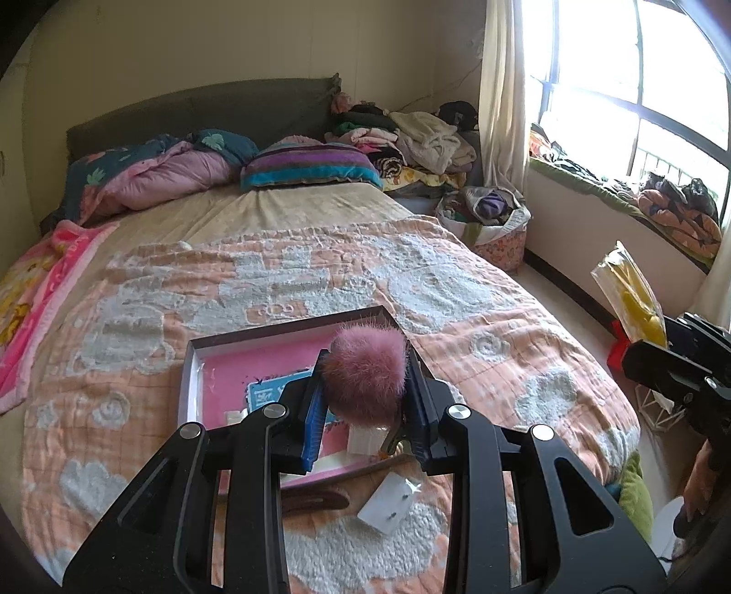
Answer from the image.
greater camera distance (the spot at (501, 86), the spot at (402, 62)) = The spot at (402, 62).
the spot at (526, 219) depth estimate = 1.35 m.
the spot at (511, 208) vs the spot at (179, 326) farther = The spot at (511, 208).
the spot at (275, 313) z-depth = 0.46 m.
